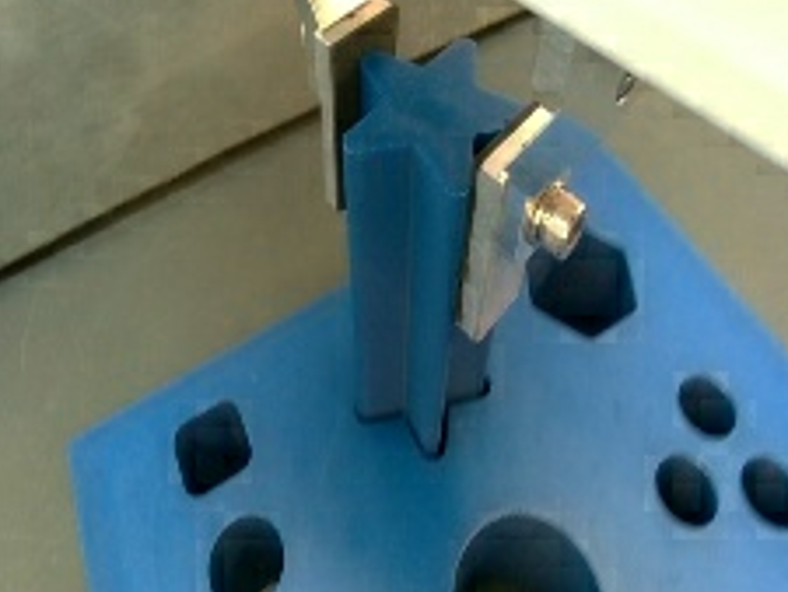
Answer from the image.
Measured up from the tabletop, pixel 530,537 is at 42 millimetres.
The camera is 211 millimetres above the tabletop.
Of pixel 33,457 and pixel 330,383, pixel 330,383 is higher.
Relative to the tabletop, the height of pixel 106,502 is 51 millimetres.
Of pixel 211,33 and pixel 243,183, pixel 243,183 is lower.
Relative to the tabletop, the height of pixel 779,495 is 43 millimetres.
